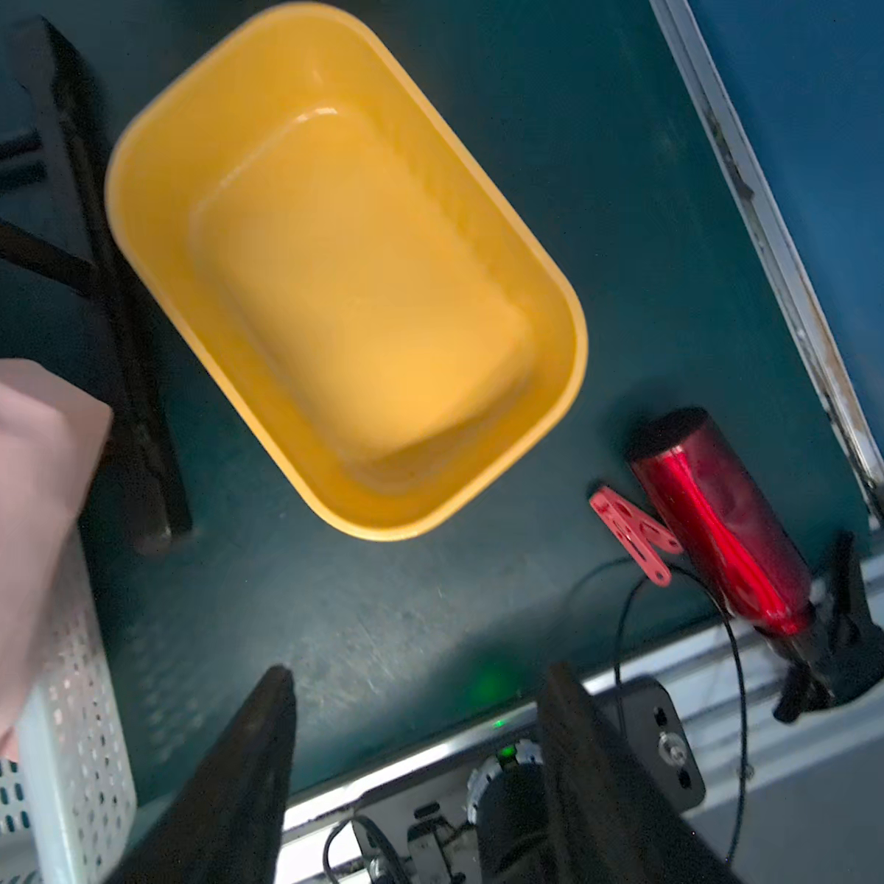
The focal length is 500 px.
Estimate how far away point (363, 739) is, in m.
0.308
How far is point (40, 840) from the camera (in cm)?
20.0
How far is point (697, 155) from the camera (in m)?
0.320
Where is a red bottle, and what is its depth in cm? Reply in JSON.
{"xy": [717, 521], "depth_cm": 26.7}
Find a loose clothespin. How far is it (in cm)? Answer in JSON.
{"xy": [630, 536], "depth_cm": 30.5}
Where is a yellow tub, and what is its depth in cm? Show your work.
Position in the image: (566, 305)
Opposite edges: (189, 69), (501, 475)
Size in pixels = sqrt((501 - 189)^2 + (475 - 69)^2) = 512 px
Real size ≈ 25.7 cm
Depth = focal length * real size / size in pixels = 500 * 25.7 / 512 = 25.1 cm
